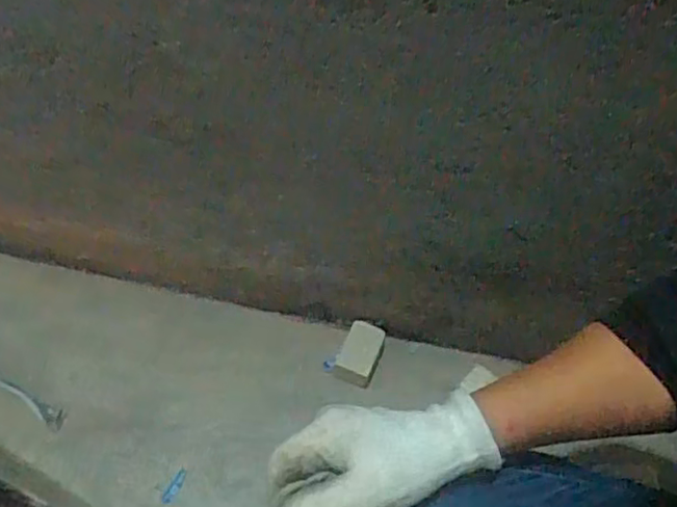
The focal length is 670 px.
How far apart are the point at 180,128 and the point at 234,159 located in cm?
5.4

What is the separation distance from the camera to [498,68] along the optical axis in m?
0.46

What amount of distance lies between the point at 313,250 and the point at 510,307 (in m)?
0.22

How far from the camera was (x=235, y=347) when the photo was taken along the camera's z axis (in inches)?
33.24

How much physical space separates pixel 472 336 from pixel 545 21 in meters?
0.45

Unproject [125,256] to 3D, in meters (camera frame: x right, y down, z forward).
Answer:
(-0.258, 0.003, 0.823)

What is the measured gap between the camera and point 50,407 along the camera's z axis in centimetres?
78.9

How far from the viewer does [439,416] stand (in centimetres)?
40.8

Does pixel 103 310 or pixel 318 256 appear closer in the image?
pixel 318 256

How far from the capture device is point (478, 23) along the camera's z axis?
0.42m

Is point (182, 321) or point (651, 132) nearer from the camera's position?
point (651, 132)

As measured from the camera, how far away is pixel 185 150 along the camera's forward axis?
62.2 cm

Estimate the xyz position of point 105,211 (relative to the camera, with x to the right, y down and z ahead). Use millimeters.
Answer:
(-259, -47, 756)

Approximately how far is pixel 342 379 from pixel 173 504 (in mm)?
230

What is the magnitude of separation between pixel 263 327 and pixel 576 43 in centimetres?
54.3

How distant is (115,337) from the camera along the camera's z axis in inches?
33.50

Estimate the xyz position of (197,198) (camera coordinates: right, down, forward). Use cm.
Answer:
(-14.3, -5.6, 68.7)

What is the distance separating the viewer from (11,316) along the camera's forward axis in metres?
0.85

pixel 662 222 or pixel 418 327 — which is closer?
pixel 662 222

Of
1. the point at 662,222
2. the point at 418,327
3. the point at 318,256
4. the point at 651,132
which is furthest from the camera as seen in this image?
the point at 418,327

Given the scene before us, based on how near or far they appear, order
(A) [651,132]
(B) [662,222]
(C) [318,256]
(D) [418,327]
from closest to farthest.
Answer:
(A) [651,132] → (B) [662,222] → (C) [318,256] → (D) [418,327]

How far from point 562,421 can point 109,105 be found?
453 millimetres

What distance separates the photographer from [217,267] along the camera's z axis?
0.78 metres
